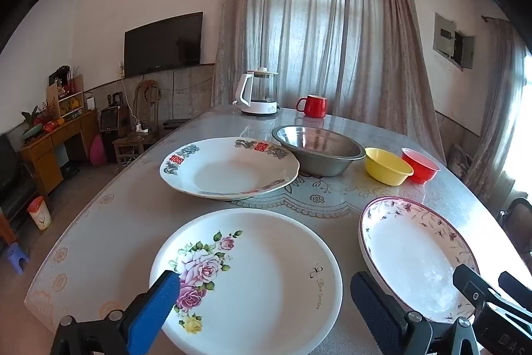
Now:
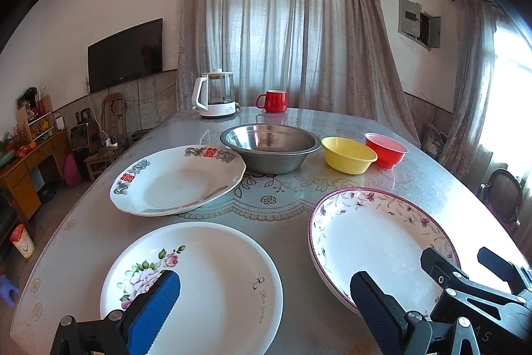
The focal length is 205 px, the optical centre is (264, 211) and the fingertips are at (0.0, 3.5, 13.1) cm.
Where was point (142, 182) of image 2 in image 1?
[191, 166]
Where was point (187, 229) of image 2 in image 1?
[247, 215]
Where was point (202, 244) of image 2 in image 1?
[260, 231]
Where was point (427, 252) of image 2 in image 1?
[462, 268]
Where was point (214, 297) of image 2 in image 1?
[272, 283]
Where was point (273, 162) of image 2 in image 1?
[321, 164]
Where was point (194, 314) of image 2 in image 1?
[251, 298]
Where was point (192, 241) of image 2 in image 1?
[251, 227]
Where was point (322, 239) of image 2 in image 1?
[368, 239]
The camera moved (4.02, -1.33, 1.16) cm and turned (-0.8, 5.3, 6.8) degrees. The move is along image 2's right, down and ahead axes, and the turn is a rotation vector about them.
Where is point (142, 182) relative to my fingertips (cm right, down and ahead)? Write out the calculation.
Match in image 1: (191, 166)
Lens distortion: too large to triangulate
Estimated depth ≈ 27.5 cm
Right of the camera ≈ -19.0 cm
Down from the camera ≈ -4.4 cm
From the fingertips = (right, down, depth) - fingertips = (-19.0, -4.4, 27.5) - (0.0, 3.5, 13.1) = (-19.0, -7.9, 14.4) cm
If I closed now, would that point be between the fingertips? no
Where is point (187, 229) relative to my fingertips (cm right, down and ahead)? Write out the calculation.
Match in image 1: (247, 215)
Lens distortion: too large to triangulate
Estimated depth ≈ 19.2 cm
Right of the camera ≈ -7.7 cm
Down from the camera ≈ 1.8 cm
From the fingertips = (right, down, depth) - fingertips = (-7.7, 1.8, 19.2) - (0.0, 3.5, 13.1) = (-7.7, -1.7, 6.1) cm
If I closed now, would that point be between the fingertips? no
